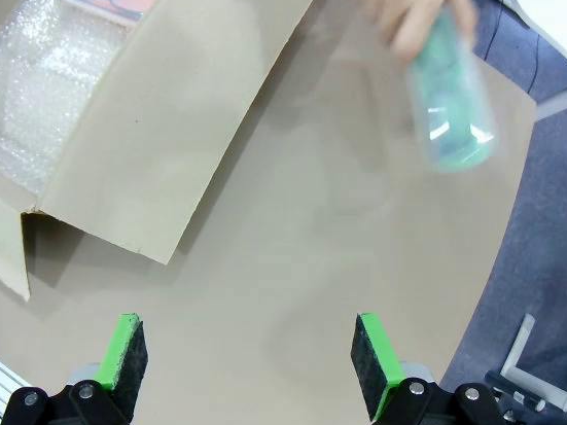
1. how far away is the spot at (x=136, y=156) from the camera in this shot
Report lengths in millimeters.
I'd say 292 millimeters.
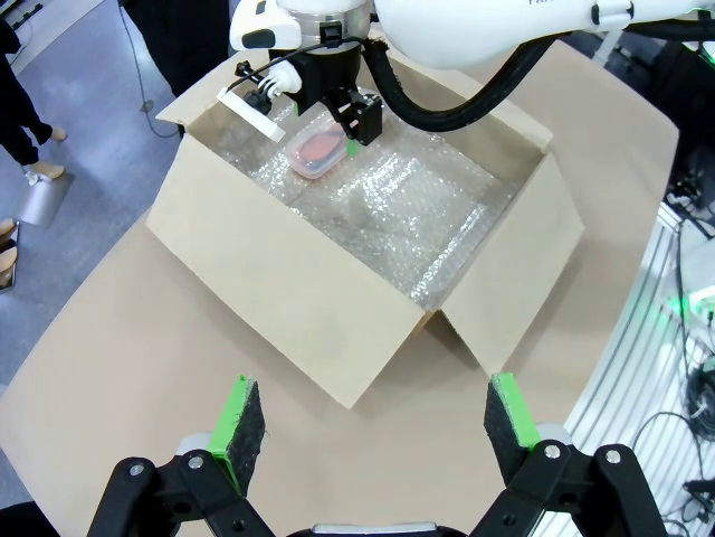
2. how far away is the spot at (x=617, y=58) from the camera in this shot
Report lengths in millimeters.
I'd say 2009 millimeters.
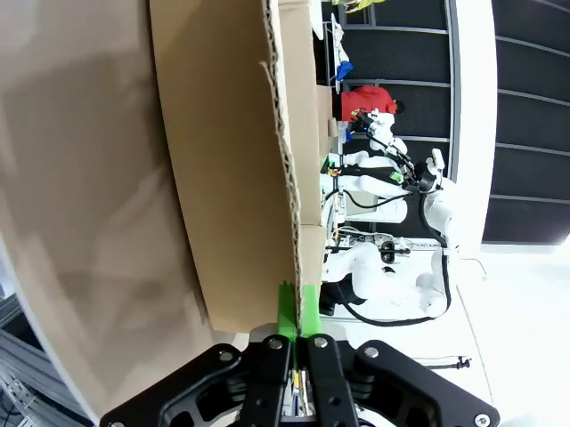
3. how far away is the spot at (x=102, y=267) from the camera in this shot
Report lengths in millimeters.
I'd say 180 millimeters.
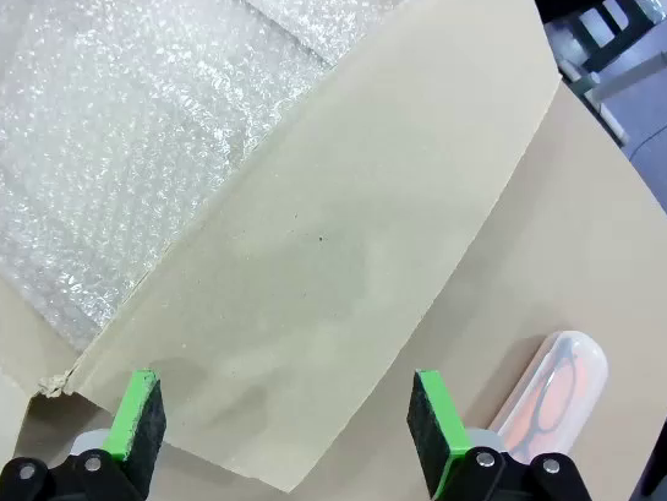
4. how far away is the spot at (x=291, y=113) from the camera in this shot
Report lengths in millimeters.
I'd say 159 millimeters.
